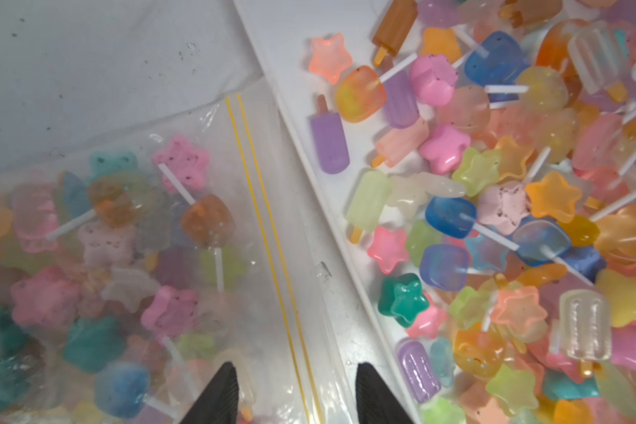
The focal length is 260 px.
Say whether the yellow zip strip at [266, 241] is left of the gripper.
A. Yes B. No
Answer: A. Yes
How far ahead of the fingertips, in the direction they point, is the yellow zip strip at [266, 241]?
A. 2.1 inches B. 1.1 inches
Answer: A. 2.1 inches
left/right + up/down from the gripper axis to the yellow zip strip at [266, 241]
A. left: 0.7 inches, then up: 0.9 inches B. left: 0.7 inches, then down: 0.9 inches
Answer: A. left: 0.7 inches, then up: 0.9 inches
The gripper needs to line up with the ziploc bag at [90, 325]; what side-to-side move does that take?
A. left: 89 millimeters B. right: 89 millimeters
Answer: A. left: 89 millimeters
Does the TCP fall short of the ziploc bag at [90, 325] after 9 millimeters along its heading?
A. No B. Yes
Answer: B. Yes
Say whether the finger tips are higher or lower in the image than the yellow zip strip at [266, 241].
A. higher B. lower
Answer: B. lower
